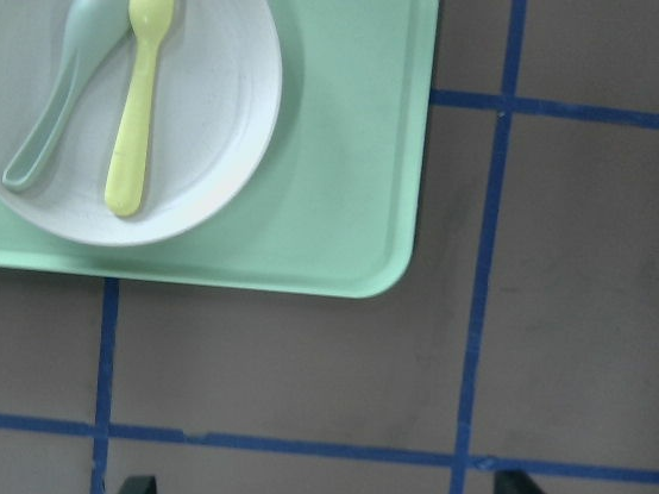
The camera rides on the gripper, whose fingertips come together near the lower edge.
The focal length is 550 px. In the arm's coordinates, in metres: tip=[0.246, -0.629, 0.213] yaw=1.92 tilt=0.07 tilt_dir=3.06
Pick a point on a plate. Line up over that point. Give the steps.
Plate: at (220, 107)
Where the gripper would land: (291, 362)
Gap right in the image ~ -0.043 m
Gap up in the image ~ 0.165 m
Image right, in the arm's axes = (cos(yaw), sin(yaw)) = (cos(1.92), sin(1.92)) = (-0.342, 0.940)
Image up, in the arm's axes = (-sin(yaw), cos(yaw)) = (-0.940, -0.342)
Move = gap right * image right + gap up * image up = -0.043 * (-0.342, 0.940) + 0.165 * (-0.940, -0.342) = (-0.140, -0.097) m
Target = tip + move = (0.246, -0.629) + (-0.140, -0.097) = (0.106, -0.726) m
Distance to move = sqrt((-0.140)**2 + (-0.097)**2) = 0.170 m
Already lined up (within 0.02 m)? 0.170 >= 0.02, so no
